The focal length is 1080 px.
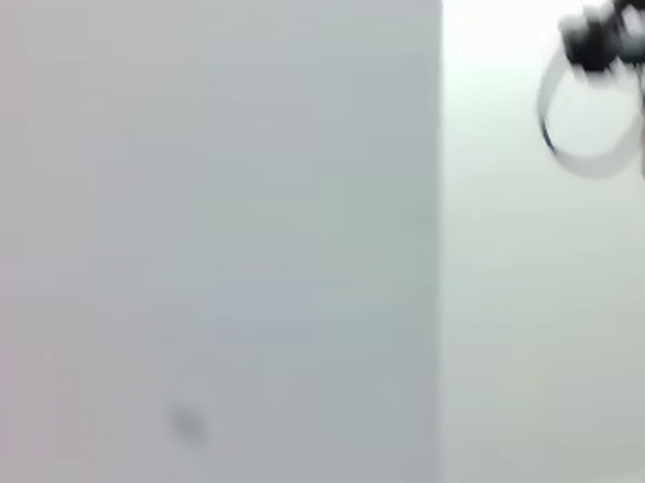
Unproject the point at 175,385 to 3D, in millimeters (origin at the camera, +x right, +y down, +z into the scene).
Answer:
(-105, 103, 777)

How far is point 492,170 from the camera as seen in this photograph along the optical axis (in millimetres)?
1570

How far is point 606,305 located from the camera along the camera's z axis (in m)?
1.538

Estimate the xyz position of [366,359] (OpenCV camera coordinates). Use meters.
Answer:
(0.033, 0.089, 0.820)

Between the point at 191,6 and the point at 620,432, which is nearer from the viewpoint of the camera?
the point at 191,6

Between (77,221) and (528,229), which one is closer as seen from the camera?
(77,221)

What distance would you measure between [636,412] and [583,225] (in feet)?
0.877

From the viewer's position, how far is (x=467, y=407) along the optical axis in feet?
5.034

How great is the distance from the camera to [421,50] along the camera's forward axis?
0.829 meters

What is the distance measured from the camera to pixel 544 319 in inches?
60.68

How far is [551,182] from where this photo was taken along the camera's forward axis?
1564 mm

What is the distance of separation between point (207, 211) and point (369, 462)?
222 mm

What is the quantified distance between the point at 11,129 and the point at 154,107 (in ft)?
0.335

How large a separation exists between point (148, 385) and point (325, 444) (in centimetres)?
13.9

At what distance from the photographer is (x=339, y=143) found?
0.819 meters

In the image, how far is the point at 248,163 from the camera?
80.1 cm

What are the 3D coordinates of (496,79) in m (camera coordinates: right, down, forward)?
(0.254, -0.238, 1.586)

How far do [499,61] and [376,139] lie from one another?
81.7cm

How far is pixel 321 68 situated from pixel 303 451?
0.286 meters

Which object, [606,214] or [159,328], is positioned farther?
[606,214]

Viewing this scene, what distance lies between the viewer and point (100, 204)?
0.755m
